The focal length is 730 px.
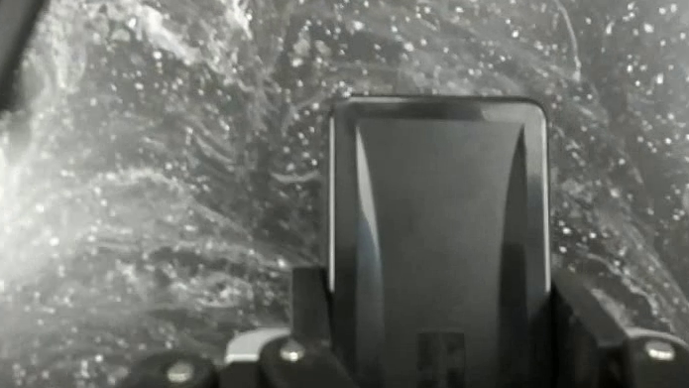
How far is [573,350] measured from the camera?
0.14 meters

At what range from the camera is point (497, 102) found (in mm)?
164

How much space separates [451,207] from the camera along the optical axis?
6.28 inches

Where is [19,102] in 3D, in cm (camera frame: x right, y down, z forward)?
(-9.1, -2.5, 19.9)

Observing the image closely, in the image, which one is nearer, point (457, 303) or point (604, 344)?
point (604, 344)

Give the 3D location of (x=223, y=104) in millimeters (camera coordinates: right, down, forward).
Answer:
(-33, -24, 195)

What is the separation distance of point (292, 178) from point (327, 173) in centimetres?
3.1

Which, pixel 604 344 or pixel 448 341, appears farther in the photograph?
pixel 448 341

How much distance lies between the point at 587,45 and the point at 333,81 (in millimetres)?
64

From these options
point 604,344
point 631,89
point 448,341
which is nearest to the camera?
point 604,344

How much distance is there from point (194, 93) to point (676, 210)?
126 mm

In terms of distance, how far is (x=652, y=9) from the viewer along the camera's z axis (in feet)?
0.62

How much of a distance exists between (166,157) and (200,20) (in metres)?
0.04

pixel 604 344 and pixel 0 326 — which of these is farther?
pixel 0 326

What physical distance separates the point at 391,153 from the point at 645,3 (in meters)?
0.08

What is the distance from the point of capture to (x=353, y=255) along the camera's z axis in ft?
0.52

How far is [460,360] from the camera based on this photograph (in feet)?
0.52

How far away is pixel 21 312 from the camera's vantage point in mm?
193

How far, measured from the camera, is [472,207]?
160 millimetres

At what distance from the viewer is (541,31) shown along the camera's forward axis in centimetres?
19.1

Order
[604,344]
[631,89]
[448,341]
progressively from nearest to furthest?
[604,344], [448,341], [631,89]

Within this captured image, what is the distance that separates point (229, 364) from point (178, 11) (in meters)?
0.11

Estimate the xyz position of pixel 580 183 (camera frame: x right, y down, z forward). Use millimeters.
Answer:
(59, -3, 187)
